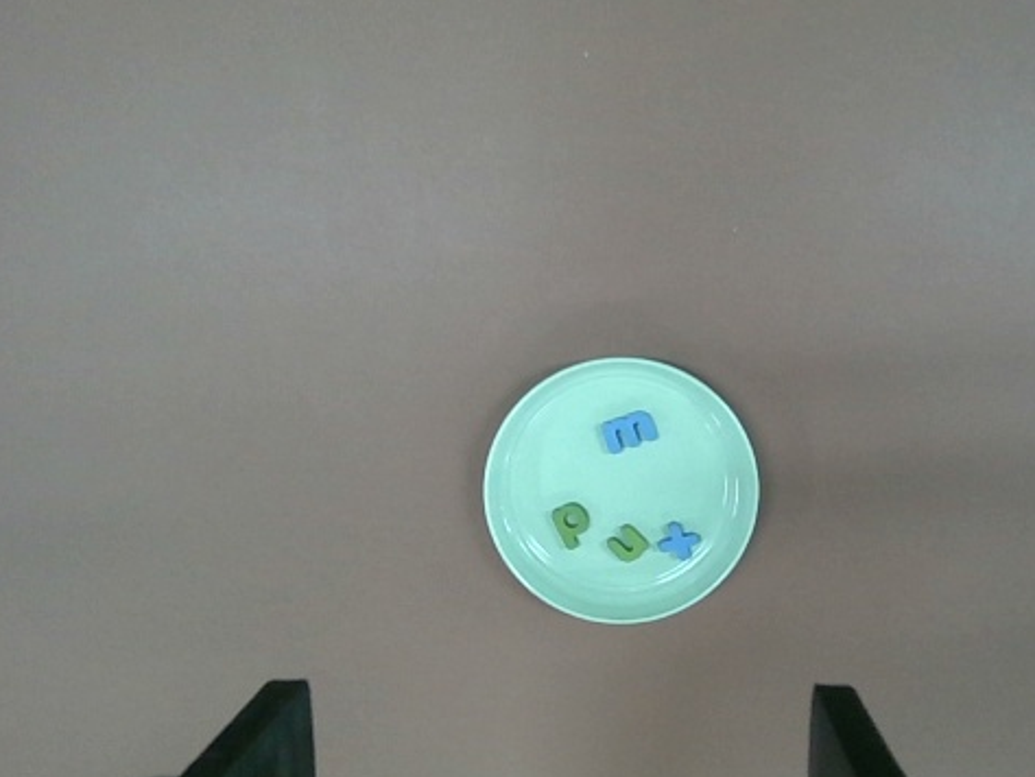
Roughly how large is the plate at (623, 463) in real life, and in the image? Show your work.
Actual size ~ 20.0 cm
Edge pixels: (485, 491), (758, 491)
Size in pixels = 758 - 485 = 273 px
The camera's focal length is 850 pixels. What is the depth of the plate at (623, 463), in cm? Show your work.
Distance = focal length * actual size / size in pixels = 850 * 20.0 / 273 = 62.3 cm
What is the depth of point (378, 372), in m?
0.625
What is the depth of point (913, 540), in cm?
65.3
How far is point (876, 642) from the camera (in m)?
0.665
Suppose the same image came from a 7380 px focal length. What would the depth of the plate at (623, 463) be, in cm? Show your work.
Distance = focal length * actual size / size in pixels = 7380 * 20.0 / 273 = 540.7 cm
